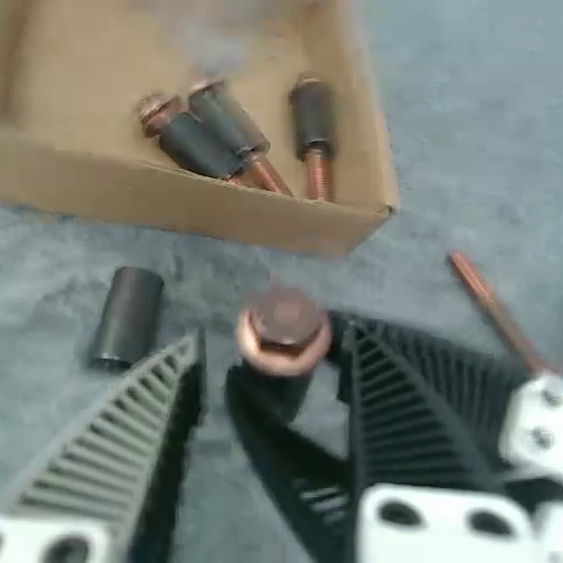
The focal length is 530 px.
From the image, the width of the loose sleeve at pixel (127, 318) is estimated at 1.6 cm.
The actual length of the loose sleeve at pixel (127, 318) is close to 3.2 cm.
